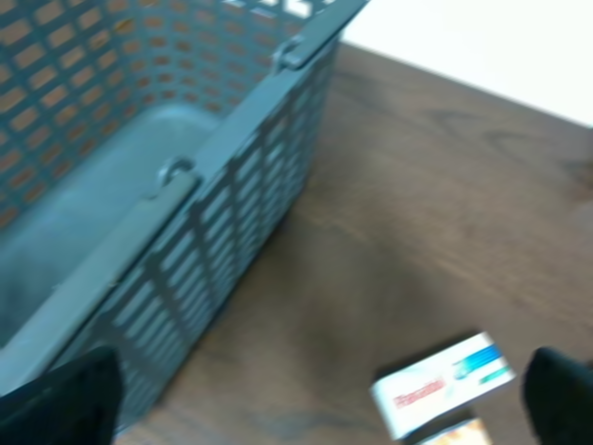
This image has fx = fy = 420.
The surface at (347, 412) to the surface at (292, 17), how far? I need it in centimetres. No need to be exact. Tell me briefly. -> Roughly 37cm.
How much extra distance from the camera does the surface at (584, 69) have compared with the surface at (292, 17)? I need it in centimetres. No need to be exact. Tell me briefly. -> Just about 19cm.
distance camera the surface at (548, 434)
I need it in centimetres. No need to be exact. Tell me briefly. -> Depth: 8cm.
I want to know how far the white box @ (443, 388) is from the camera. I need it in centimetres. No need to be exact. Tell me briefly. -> Roughly 38cm from the viewpoint.
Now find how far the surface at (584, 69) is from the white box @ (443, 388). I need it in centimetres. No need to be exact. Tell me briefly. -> Roughly 49cm in a straight line.
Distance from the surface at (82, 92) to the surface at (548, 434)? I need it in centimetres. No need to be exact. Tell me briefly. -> Estimated: 49cm.
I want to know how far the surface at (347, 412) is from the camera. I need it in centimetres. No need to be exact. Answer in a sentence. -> The depth is 39cm.
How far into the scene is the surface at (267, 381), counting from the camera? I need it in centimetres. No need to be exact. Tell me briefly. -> Estimated at 41cm.
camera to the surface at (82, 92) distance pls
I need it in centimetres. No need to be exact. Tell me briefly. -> 45cm or so.
